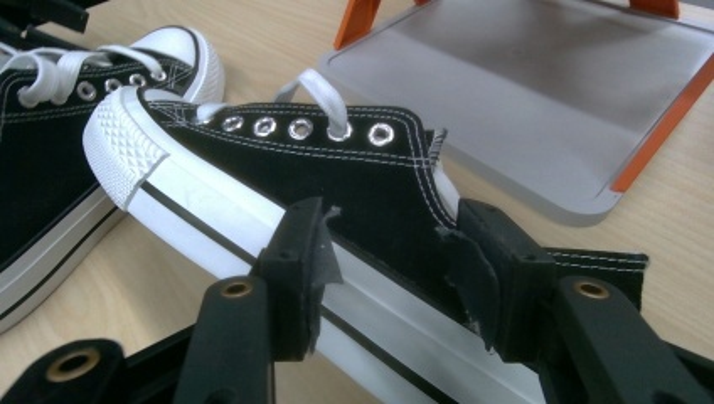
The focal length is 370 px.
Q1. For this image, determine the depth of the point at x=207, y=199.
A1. 131 millimeters.

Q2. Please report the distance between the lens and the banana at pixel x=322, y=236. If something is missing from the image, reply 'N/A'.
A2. N/A

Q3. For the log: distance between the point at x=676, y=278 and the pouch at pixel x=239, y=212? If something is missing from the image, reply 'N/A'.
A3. N/A

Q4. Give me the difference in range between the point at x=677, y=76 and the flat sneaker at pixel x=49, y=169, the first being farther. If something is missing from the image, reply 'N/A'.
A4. 84 millimeters.

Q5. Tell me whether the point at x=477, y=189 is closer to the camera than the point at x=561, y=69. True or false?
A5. True.

